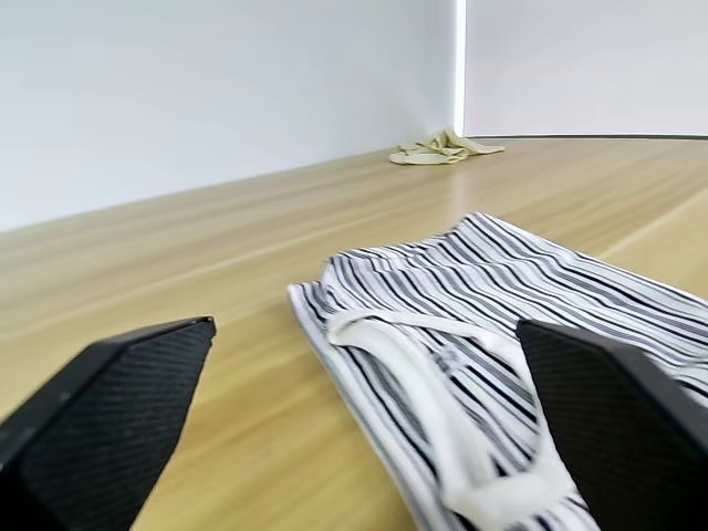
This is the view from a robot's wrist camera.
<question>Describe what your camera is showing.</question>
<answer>A piece of striped fabric with a plain white trim lies on a wood-grain surface between my two gripper fingers, with a small crumpled cloth farther back near the white walls.</answer>
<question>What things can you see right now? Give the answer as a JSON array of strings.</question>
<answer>["striped garment", "crumpled pale yellow cloth", "wooden surface", "white walls", "black gripper fingers"]</answer>
<question>The spot at (225,386) is how far from the camera?</question>
<answer>0.208 meters.</answer>
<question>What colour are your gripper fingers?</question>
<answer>My gripper fingers are black.</answer>
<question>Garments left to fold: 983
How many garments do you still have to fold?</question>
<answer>I still have 983 garments to fold.</answer>
<question>Work out whether the point at (498,300) or the spot at (248,493) is the more distant one.</question>
<answer>The point at (498,300) is deeper.</answer>
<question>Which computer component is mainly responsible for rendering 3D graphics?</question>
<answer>The GPU</answer>
